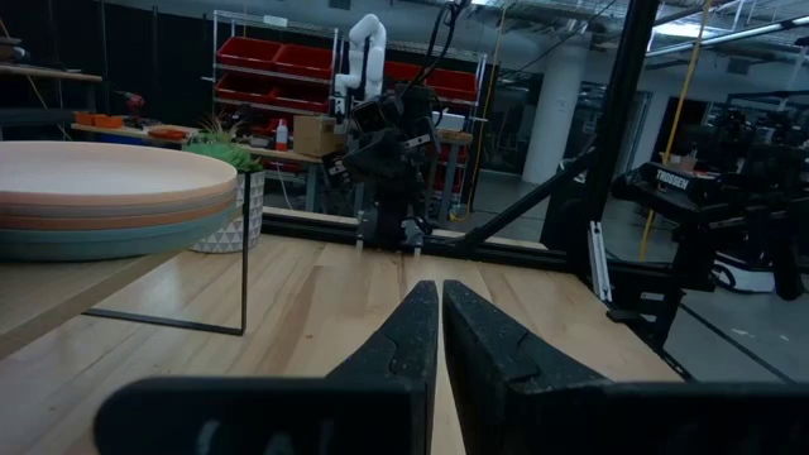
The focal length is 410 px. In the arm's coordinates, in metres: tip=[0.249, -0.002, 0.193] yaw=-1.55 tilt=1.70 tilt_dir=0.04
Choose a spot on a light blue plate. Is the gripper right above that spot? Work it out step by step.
Light blue plate: pixel (27, 245)
Where the gripper would land: below the image
Gap right in the image ≈ -0.211 m
Gap up in the image ≈ 0.108 m
Image right, in the arm's axes = (cos(yaw), sin(yaw)) = (cos(-1.55), sin(-1.55)) = (0.021, -1.000)
Image up, in the arm's axes = (-sin(yaw), cos(yaw)) = (1.000, 0.021)
Move = gap right × image right + gap up × image up = -0.211 × (0.021, -1.000) + 0.108 × (1.000, 0.021) = (0.104, 0.213) m
New position = tip + move = (0.249, -0.002) + (0.104, 0.213) = (0.353, 0.211) m
Distance to move = √(0.104² + 0.213²) = 0.237 m
Lined up (within 0.02 m)? 0.237 ≥ 0.02, so no
